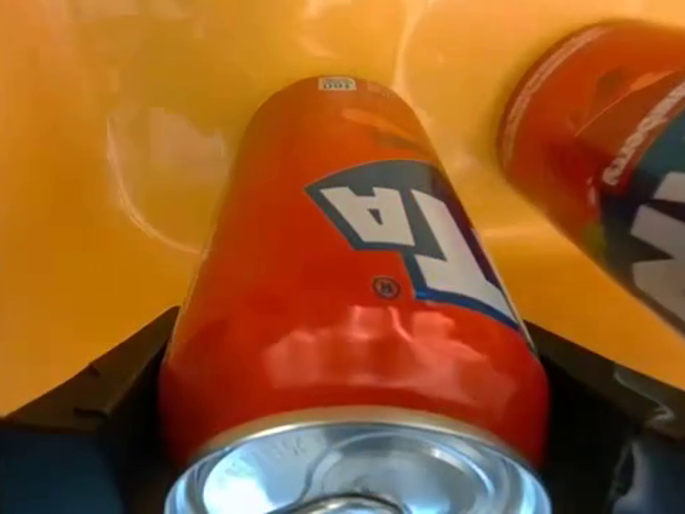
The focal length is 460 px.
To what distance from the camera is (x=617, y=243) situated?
0.12 metres

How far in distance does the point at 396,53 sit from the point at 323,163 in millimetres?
82

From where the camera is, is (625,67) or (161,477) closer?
(161,477)

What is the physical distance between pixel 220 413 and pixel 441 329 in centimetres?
3.2

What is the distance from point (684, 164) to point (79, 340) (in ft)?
0.52

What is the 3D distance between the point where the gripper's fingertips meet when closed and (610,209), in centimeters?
7.5

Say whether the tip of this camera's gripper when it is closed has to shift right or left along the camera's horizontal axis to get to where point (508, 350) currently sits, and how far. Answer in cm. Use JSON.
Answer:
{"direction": "right", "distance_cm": 2.3}

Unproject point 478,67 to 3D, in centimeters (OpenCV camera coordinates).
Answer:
(4.7, -6.6, 16.6)

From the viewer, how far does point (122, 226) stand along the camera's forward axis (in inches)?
6.44

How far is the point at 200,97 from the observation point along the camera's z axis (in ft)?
0.50

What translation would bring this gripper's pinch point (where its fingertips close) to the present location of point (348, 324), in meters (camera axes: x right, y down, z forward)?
(0.000, -0.010, -0.048)

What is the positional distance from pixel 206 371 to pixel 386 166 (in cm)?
5.4

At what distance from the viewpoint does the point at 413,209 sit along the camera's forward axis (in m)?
0.08

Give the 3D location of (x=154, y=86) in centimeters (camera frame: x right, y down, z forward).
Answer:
(-6.2, -5.6, 14.7)

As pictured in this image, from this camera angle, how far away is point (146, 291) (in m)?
0.17

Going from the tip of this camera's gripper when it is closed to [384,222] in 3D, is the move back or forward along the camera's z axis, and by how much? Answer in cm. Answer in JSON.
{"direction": "back", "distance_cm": 3.1}

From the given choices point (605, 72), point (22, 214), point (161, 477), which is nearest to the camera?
point (161, 477)

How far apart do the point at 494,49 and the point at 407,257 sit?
0.12 m

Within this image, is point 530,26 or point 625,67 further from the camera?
point 530,26

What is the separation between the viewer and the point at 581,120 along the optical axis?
135 millimetres

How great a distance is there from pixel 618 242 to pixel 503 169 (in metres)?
0.07

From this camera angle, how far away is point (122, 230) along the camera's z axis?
163mm

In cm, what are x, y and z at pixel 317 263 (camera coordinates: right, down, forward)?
(-0.4, 0.1, 7.0)

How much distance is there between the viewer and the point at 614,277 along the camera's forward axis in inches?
5.24

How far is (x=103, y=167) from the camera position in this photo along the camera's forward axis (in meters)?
0.15

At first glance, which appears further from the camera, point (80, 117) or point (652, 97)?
point (80, 117)

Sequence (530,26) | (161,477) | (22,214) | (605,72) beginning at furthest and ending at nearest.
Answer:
(530,26), (605,72), (22,214), (161,477)
